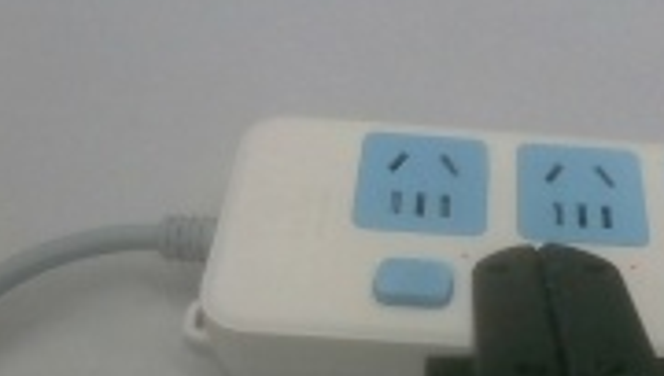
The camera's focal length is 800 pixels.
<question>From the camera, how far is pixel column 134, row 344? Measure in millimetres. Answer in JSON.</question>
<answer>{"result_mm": 219}</answer>
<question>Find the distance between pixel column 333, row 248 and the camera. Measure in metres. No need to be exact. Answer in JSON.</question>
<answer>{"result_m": 0.20}</answer>
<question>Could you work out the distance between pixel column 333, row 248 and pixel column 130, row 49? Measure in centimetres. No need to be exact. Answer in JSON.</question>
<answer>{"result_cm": 14}</answer>
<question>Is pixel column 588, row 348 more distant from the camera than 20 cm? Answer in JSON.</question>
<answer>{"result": false}</answer>
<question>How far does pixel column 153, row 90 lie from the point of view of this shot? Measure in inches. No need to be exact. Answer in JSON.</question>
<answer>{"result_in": 11}</answer>
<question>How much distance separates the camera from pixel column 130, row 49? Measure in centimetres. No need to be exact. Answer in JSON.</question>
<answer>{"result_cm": 30}</answer>
